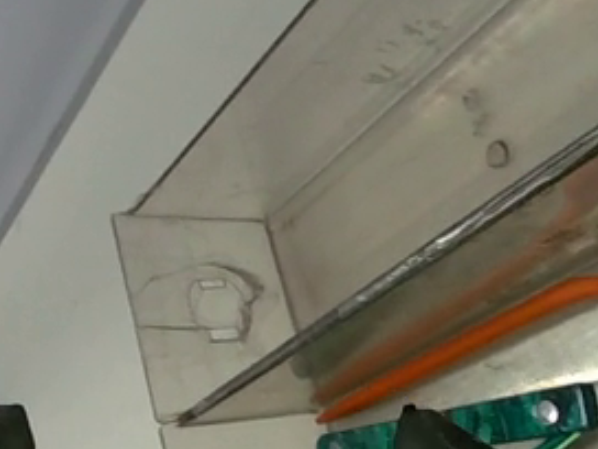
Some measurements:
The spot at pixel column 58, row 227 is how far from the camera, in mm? 514 mm.
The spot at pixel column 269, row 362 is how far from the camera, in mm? 247 mm.
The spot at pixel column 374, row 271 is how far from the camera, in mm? 298 mm.
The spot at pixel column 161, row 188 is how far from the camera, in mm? 299 mm.
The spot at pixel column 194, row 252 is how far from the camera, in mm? 320 mm.
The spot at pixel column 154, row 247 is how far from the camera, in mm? 311 mm.
